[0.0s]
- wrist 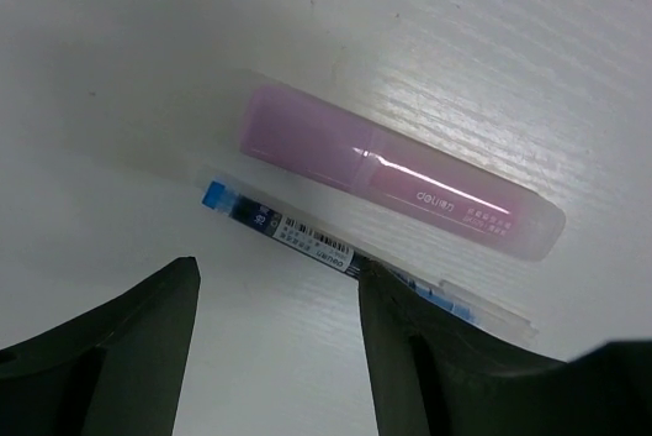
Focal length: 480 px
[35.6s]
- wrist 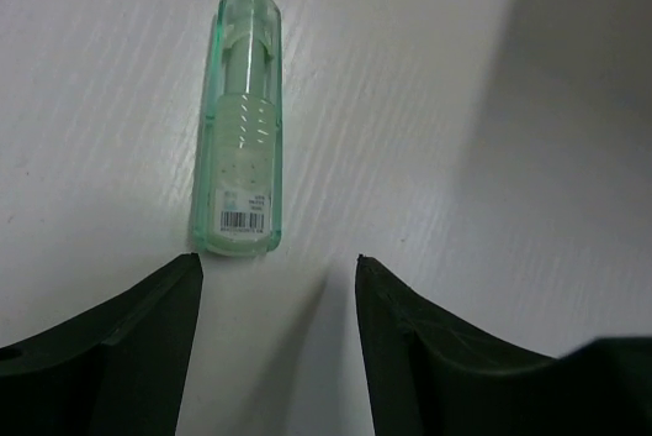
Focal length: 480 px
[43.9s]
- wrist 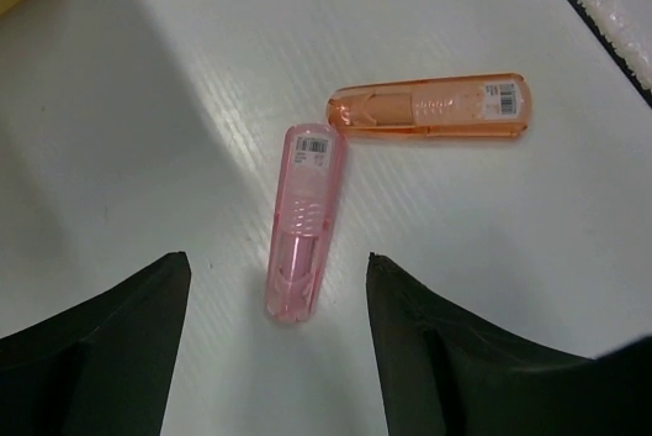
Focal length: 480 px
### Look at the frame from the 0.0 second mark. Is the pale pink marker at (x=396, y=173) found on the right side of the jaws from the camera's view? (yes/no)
Yes.

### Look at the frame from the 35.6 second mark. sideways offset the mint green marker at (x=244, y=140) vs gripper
Taken left-right from the claw, the mint green marker at (x=244, y=140) is located 0.009 m left.

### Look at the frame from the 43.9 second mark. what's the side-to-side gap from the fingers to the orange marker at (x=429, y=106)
I need to move sideways to line up with the orange marker at (x=429, y=106), and the move is 0.065 m right.

